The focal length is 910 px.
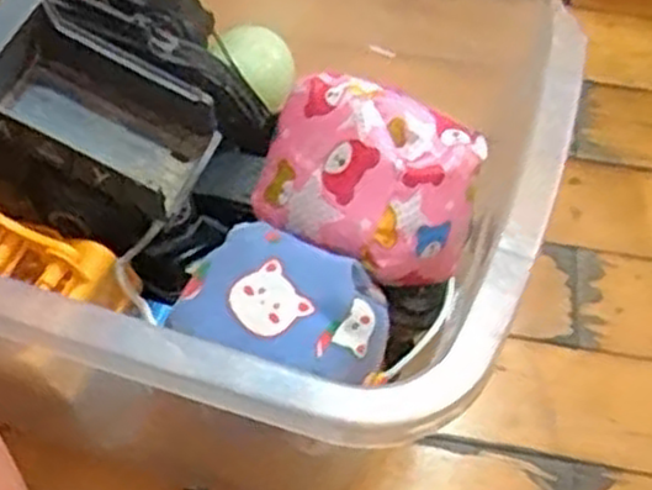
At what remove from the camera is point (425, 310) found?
43.8cm

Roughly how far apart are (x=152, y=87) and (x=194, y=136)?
0.030 m

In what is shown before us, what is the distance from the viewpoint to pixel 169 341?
306 mm

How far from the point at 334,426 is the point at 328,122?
0.460 ft

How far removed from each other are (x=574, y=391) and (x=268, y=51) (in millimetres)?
271

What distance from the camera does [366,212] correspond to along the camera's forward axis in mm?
373

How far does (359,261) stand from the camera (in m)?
0.376

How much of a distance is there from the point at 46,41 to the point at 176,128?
7.3 cm

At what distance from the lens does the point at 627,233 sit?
2.035ft

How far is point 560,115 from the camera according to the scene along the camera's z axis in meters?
0.378

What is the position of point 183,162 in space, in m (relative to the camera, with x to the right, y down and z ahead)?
(-0.069, -0.039, 0.441)

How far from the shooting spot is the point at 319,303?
14.06 inches

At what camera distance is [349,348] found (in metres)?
0.359

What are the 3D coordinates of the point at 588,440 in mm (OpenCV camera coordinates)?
(154, 115, 539)

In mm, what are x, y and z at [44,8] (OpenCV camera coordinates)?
(-131, -109, 425)

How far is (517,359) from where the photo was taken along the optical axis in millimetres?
564

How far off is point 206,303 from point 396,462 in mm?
200
